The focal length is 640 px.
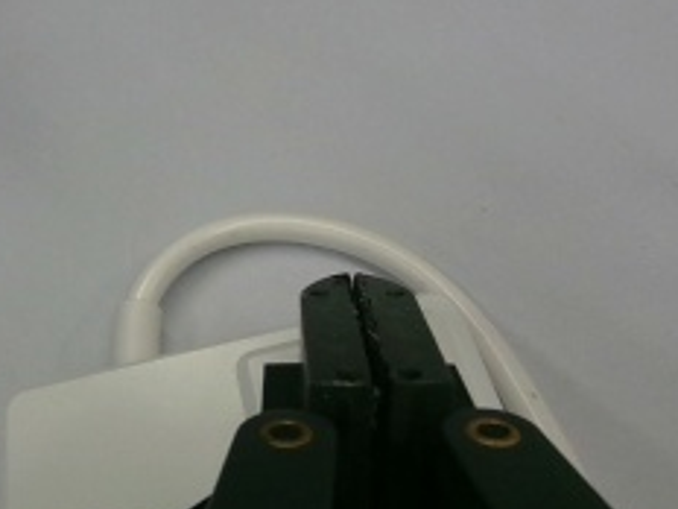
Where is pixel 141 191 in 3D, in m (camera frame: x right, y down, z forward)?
(-0.052, -0.017, 0.167)

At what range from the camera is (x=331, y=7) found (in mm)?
210

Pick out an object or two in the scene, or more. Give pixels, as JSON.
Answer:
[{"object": "looped white cord", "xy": [264, 229]}]

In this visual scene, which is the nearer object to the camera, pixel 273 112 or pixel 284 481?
pixel 284 481

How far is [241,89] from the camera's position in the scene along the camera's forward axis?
189mm

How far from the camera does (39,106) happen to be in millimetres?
185

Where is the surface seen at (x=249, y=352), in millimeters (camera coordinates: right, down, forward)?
(-16, 18, 113)

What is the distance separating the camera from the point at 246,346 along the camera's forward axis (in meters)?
0.11

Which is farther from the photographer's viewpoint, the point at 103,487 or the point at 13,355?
the point at 13,355

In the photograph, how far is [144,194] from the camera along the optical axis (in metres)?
0.17

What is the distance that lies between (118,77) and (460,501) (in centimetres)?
16.9

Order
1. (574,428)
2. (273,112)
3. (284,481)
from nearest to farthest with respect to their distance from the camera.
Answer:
(284,481) → (574,428) → (273,112)

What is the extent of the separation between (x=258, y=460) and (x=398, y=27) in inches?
6.69

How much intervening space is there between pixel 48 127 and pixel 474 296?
0.13 meters

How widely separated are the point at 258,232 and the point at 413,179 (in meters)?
0.04

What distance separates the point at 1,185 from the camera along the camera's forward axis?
167 millimetres

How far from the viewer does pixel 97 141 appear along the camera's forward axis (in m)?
0.18

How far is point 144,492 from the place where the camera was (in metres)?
0.10
